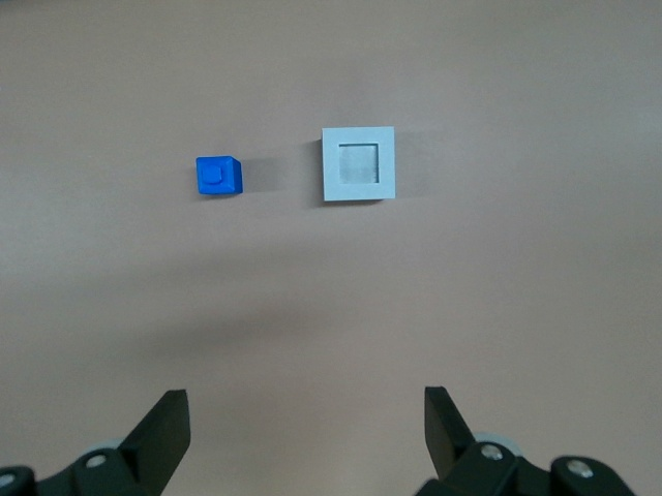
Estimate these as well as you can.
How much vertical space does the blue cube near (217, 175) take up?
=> about 7.8 cm
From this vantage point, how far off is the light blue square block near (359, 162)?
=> about 50.8 cm
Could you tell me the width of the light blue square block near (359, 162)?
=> about 9.0 cm
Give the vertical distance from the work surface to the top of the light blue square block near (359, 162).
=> about 8.0 cm
